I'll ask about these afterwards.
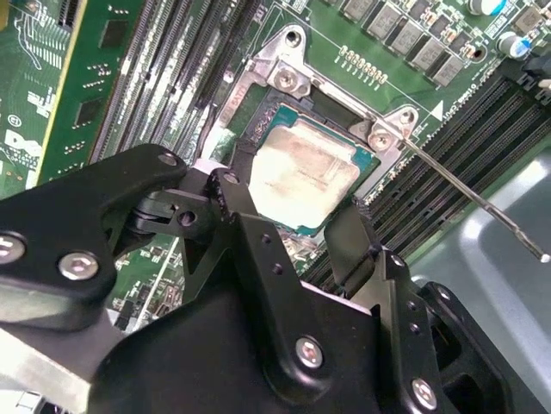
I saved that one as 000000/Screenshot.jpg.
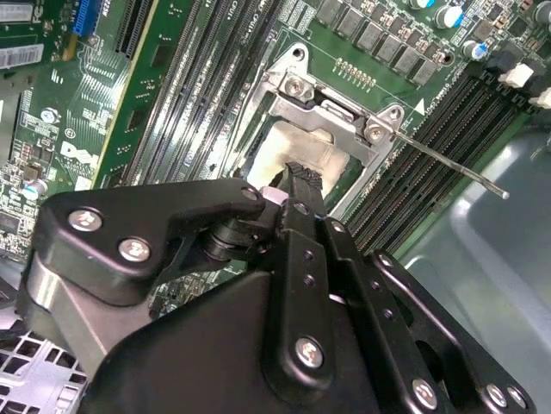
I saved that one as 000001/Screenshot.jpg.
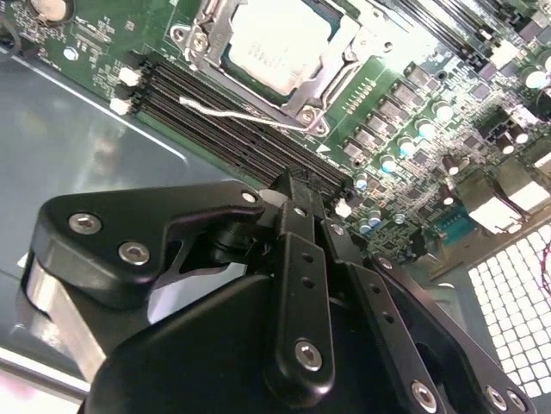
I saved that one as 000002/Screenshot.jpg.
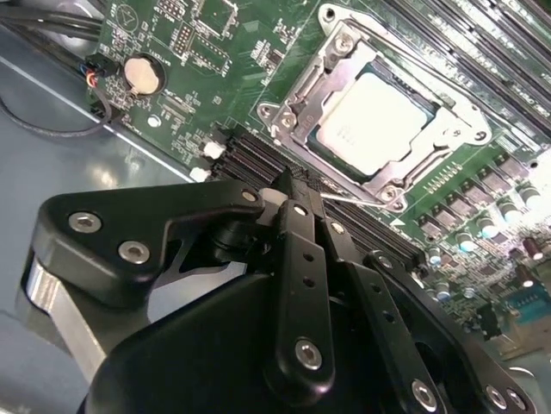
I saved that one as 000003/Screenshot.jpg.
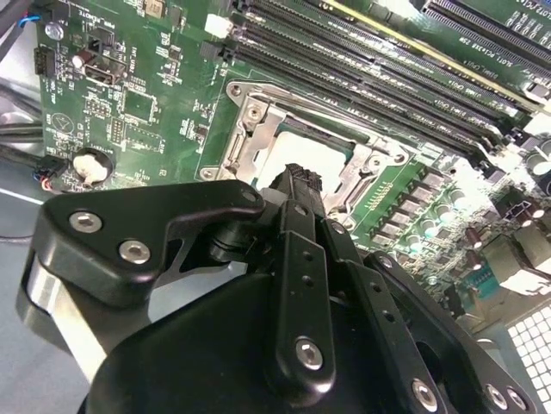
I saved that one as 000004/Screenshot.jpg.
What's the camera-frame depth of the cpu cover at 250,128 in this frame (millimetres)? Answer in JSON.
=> {"estimate_mm": 179}
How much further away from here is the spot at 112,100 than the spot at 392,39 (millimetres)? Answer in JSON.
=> {"estimate_mm": 32}
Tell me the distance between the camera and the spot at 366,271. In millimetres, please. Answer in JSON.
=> {"estimate_mm": 99}
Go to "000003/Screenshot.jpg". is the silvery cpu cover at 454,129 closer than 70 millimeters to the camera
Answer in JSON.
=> {"estimate": false}
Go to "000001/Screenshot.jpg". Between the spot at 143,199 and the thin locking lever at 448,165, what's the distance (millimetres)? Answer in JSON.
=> {"estimate_mm": 159}
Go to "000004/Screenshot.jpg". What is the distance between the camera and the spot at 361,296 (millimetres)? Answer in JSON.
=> {"estimate_mm": 87}
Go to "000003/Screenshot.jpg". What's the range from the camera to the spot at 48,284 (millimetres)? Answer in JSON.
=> {"estimate_mm": 69}
